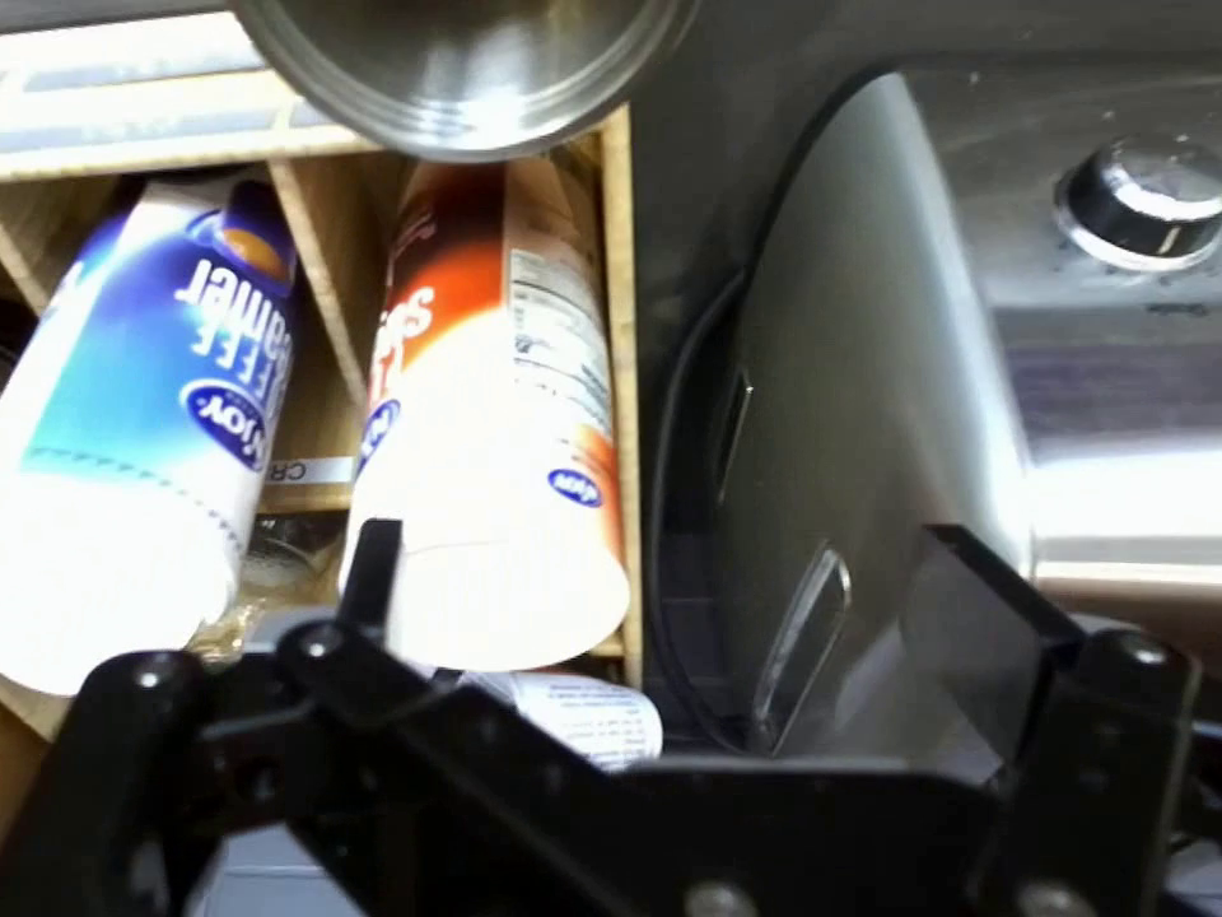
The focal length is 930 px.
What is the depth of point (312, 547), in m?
0.38
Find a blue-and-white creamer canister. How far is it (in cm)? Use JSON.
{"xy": [119, 422], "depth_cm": 23.6}
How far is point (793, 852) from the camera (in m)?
0.08
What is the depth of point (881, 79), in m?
0.29
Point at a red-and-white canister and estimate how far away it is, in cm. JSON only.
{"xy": [497, 511], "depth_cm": 22.3}
